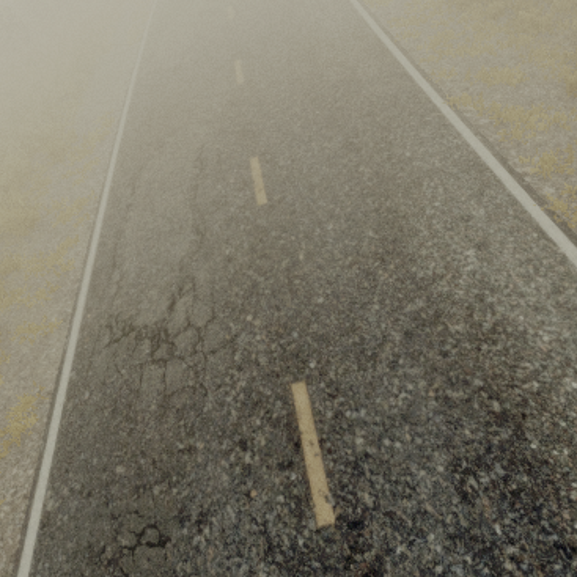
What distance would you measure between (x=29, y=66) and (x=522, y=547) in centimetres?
2565

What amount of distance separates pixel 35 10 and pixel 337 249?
32.2 m

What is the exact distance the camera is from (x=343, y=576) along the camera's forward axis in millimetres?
4623

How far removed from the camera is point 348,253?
780cm

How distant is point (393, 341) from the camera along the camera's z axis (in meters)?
6.45

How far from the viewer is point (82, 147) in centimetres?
1447

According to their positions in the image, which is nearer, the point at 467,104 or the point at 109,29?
the point at 467,104

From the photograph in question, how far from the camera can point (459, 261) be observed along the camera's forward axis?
23.7 ft

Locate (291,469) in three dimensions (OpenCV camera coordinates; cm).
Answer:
(1, 199, 548)

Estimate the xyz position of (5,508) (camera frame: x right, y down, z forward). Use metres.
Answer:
(-3.86, 3.01, 6.17)

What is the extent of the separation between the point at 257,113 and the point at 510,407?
889 cm

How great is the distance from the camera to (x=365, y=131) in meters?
10.3

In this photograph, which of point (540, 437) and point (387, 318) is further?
point (387, 318)

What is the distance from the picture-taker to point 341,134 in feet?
34.0

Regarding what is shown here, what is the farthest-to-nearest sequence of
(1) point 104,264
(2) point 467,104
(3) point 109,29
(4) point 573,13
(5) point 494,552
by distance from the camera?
(3) point 109,29 → (4) point 573,13 → (2) point 467,104 → (1) point 104,264 → (5) point 494,552

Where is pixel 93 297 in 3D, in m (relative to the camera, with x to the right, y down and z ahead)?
(-3.59, 0.18, 8.78)

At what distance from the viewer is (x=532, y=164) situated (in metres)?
8.58

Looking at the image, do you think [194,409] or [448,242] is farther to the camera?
[448,242]

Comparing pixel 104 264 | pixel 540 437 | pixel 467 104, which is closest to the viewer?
pixel 540 437

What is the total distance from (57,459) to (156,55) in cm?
1573

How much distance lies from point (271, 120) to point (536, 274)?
690 cm

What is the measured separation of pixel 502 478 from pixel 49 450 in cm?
556

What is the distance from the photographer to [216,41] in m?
16.7
